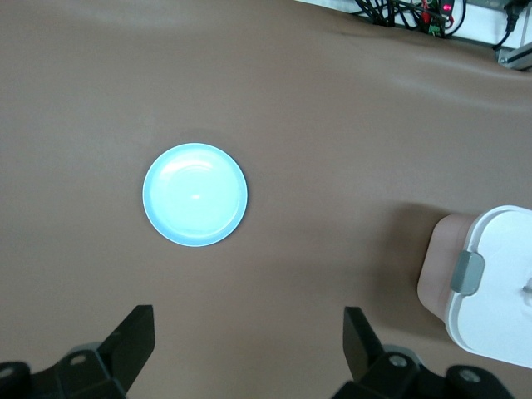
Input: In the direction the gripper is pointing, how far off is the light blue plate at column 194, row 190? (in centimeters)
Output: around 42.7 centimeters
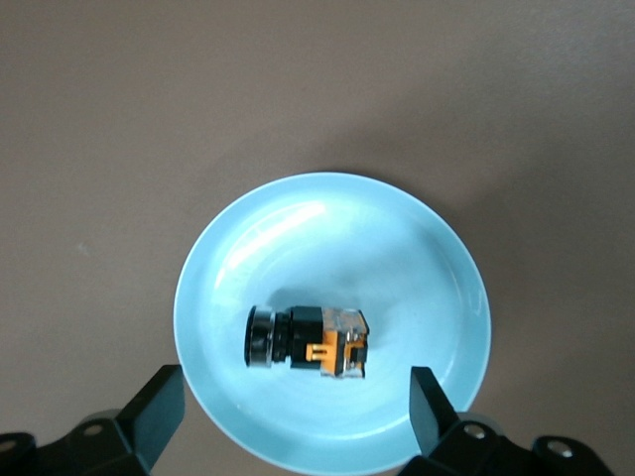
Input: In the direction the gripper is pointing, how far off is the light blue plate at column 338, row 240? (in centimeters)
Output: around 6.8 centimeters
